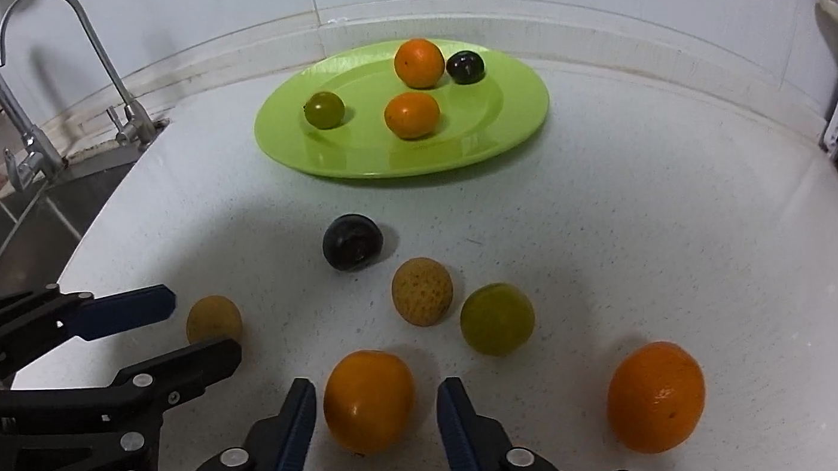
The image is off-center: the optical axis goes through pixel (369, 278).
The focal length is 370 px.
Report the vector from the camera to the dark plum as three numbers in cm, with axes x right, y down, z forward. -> (-1.0, -2.1, 16.2)
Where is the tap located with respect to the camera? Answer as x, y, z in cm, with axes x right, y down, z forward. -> (-27.9, -19.1, 32.7)
